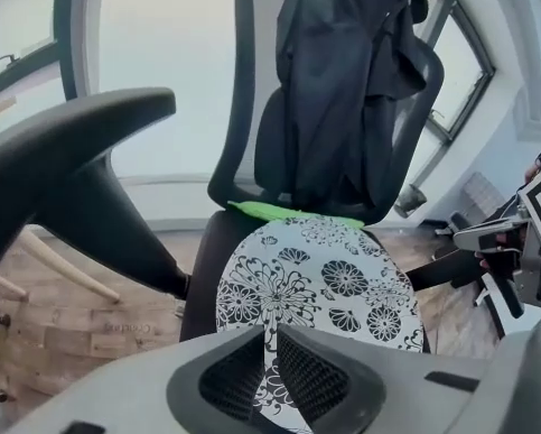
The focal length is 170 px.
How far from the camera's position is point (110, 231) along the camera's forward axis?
0.09 metres

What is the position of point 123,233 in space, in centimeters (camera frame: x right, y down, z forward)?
(-11.6, 1.0, 10.8)

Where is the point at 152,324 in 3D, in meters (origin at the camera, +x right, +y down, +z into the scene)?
(-0.461, 0.405, 0.493)

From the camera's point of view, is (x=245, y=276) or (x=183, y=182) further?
(x=183, y=182)

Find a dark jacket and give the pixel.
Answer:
(352,79)

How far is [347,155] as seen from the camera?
33.1 centimetres

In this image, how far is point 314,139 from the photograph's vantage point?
12.13 inches

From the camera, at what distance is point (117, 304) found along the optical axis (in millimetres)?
496

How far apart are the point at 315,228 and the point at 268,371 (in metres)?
0.28

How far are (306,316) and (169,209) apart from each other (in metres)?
0.85

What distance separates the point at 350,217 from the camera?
16.20 inches

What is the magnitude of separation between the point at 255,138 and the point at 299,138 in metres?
0.08

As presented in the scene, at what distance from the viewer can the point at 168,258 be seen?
203 millimetres

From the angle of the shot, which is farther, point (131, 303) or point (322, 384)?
point (131, 303)

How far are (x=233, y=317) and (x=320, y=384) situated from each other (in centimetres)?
16.8

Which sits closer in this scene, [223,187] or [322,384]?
[322,384]

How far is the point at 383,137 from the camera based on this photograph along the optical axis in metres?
0.31

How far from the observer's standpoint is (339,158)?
1.093 feet
